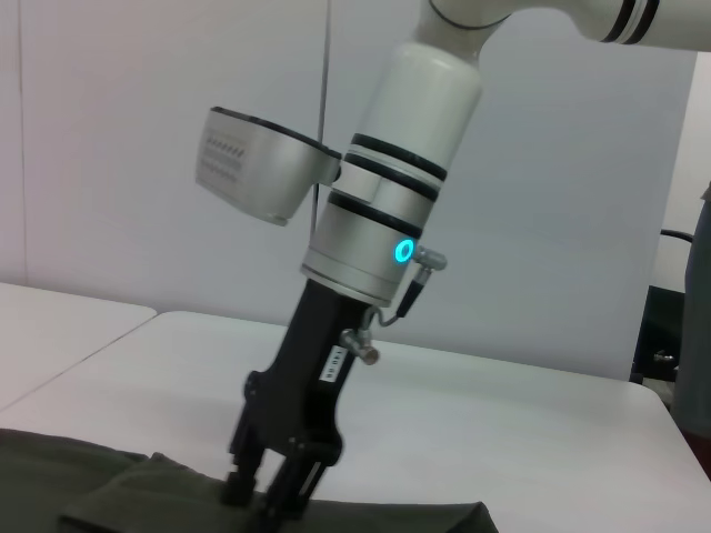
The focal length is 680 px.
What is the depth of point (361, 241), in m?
0.368
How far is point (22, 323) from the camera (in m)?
0.759
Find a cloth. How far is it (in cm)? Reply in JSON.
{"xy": [80, 488], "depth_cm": 46.4}
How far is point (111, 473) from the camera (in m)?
0.478
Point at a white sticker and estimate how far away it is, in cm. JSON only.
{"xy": [329, 374], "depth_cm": 38.2}
